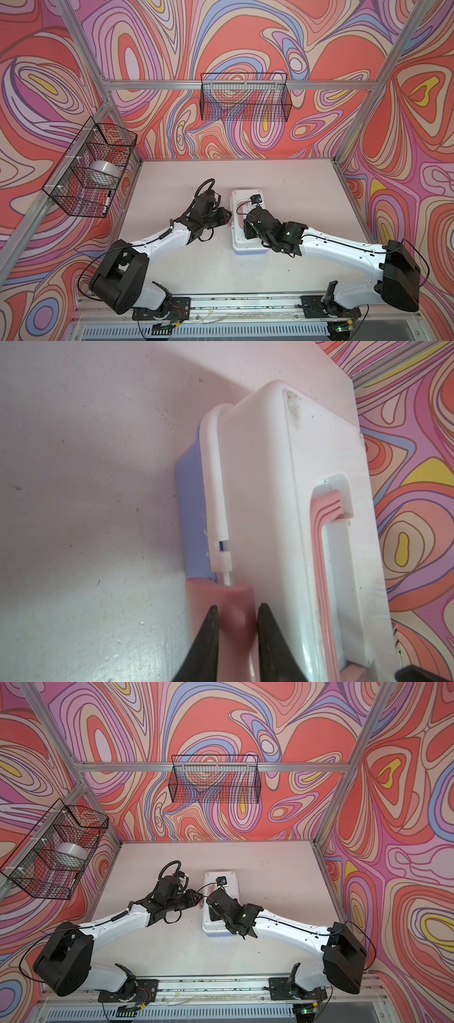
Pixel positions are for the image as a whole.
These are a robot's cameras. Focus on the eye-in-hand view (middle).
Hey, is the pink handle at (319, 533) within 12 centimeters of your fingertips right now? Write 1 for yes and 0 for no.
1

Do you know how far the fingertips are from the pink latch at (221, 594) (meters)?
0.012 meters

